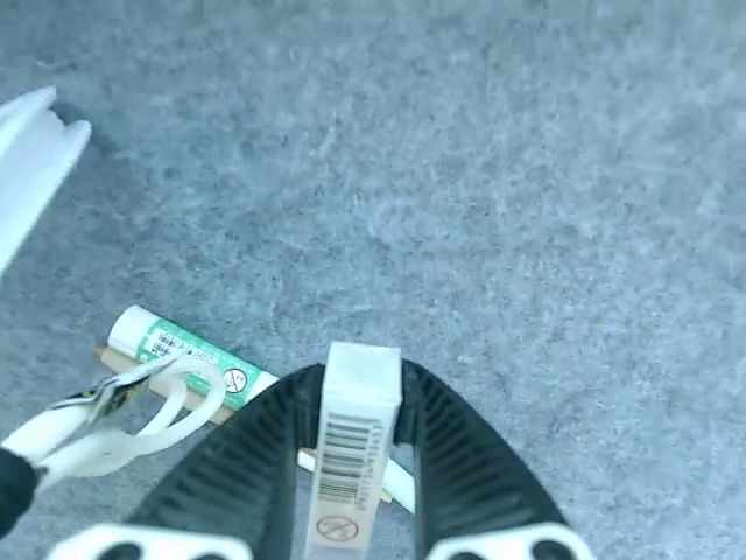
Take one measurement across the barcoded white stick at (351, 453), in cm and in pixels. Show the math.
Real span ≈ 1.7 cm
Edges: (315, 449), (387, 458)
Apparent span = √((387 - 315)² + (458 - 449)²) = 73 px
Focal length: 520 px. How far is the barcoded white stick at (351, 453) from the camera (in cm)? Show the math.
Distance from the camera = focal length × real span / apparent span = 520 × 1.7 / 73 = 12.1 cm
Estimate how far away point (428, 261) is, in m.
0.210
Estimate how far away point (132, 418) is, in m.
0.242
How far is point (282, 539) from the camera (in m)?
0.084
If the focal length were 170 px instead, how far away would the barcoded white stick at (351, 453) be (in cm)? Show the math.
Distance from the camera = focal length × real span / apparent span = 170 × 1.7 / 73 = 4.0 cm
